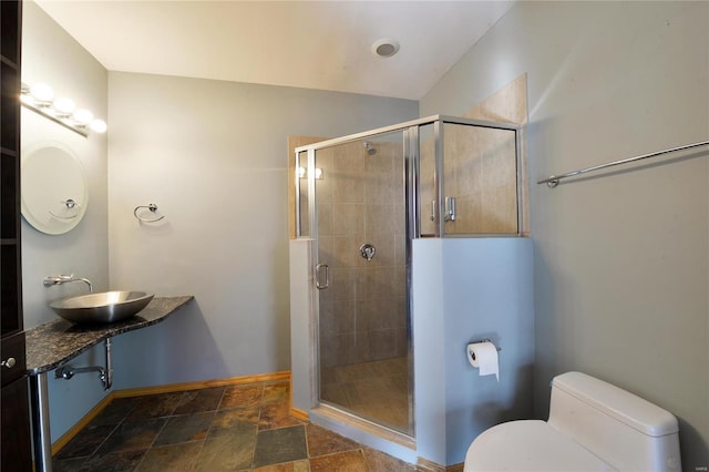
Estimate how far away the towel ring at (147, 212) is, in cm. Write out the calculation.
Edge pixels: (134, 216), (159, 211)
True size ≈ 20.8 cm
Size in pixels = sqrt((159 - 134)^2 + (216 - 211)^2) = 25 px
Focal length ≈ 260 px
Depth = focal length * true size / size in pixels = 260 * 20.8 / 25 = 216.3 cm
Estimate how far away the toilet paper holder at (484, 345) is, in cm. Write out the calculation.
Edge pixels: (467, 348), (501, 347)
True size ≈ 17.9 cm
Size in pixels = sqrt((501 - 467)^2 + (348 - 347)^2) = 34 px
Depth = focal length * true size / size in pixels = 260 * 17.9 / 34 = 136.9 cm
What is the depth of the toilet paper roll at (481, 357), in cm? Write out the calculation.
Edge pixels: (483, 340), (483, 376)
True size ≈ 17.6 cm
Size in pixels = 376 - 340 = 36 px
Depth = focal length * true size / size in pixels = 260 * 17.6 / 36 = 127.1 cm
